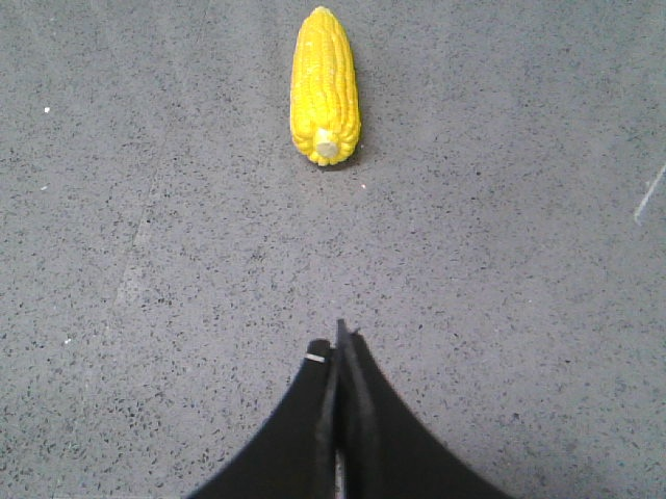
> how far sideways is the corn from the tool tip
(Unit: centimeters) Reply in plain English.
Around 0.8 cm left.
> How much reach is still needed along the approach axis to get level with the corn in centimeters? Reply in plain English.
About 26.8 cm.
> Using the camera on the wrist, should the hand be nudged up or down to point right at the corn? Reply in plain English.
It's up.
